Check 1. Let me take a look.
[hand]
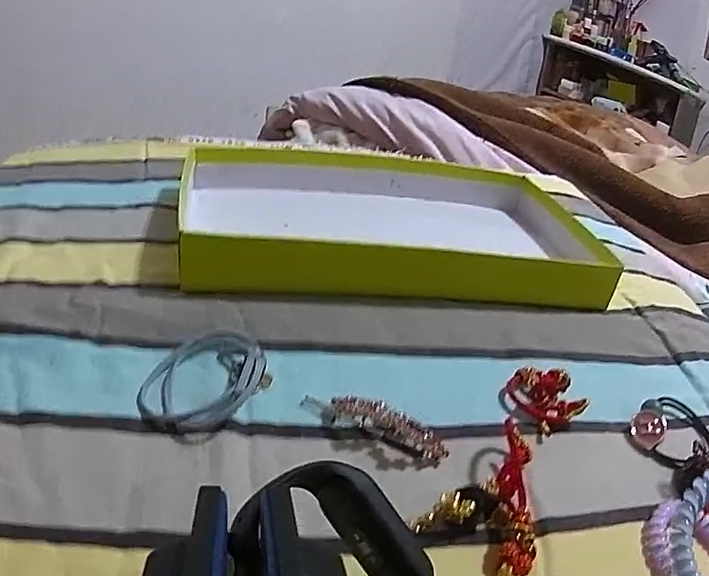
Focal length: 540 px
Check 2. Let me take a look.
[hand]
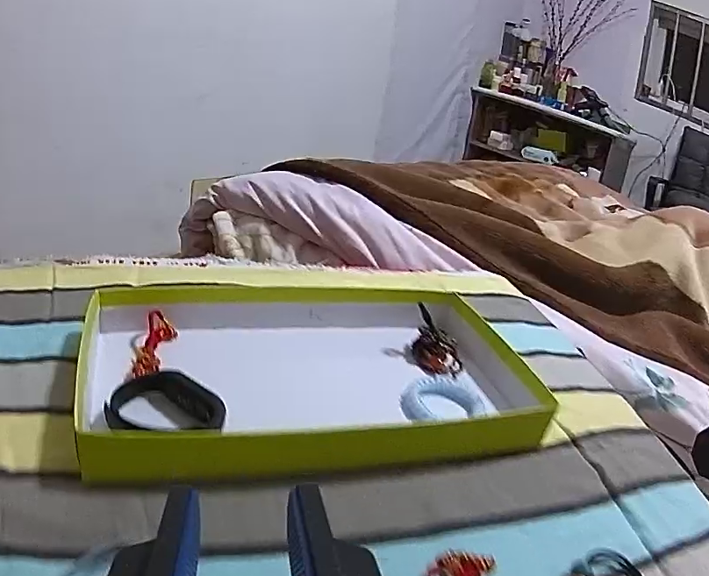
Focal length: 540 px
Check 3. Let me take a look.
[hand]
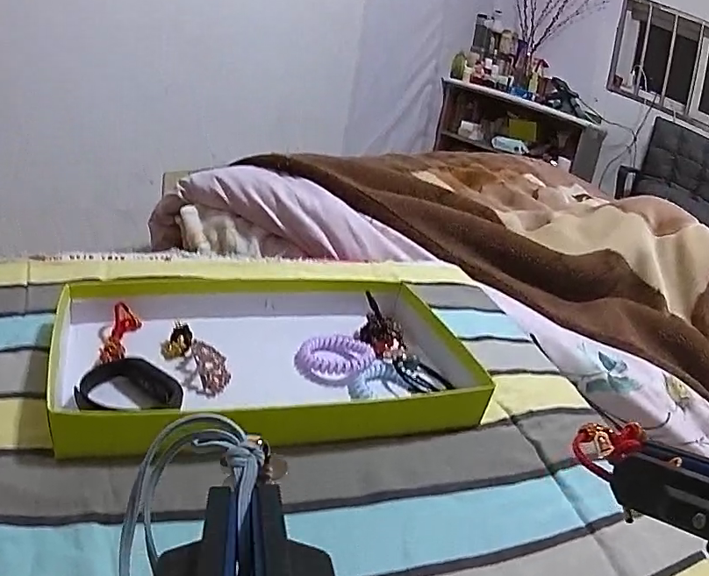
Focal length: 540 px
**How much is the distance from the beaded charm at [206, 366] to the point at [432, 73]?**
231.4 cm

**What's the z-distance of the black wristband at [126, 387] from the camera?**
31.2 cm

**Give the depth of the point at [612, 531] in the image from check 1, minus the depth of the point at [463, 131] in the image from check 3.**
-230.1 cm

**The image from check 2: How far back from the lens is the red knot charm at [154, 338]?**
33.7 cm

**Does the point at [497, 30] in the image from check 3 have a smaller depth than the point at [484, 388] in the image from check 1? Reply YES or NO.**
NO

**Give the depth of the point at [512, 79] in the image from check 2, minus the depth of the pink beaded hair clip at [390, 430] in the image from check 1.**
221.9 cm

